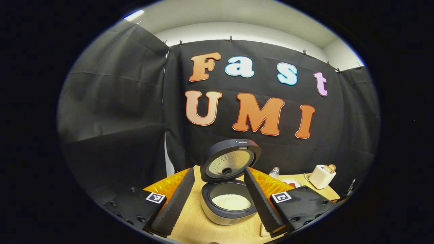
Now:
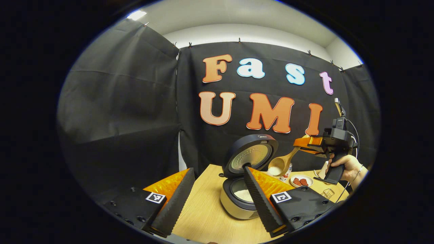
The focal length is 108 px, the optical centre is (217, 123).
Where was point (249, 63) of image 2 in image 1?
[238, 61]
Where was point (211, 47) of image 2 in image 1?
[201, 45]
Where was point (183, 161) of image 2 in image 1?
[169, 161]
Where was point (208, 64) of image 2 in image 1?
[196, 62]
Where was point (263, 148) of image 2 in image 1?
[244, 153]
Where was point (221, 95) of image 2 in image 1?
[208, 94]
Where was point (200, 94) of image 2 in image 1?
[187, 93]
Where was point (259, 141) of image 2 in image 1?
[237, 147]
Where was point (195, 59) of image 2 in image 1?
[184, 57]
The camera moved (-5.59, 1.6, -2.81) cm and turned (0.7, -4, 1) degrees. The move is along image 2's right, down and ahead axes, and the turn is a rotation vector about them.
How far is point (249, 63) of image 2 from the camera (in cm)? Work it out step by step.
Same point in image 1: (238, 61)
Lens distortion: too large to triangulate
Estimated depth ≈ 75.9 cm
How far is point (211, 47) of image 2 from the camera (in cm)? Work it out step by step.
Same point in image 1: (201, 45)
Lens distortion: too large to triangulate
Estimated depth ≈ 82.6 cm
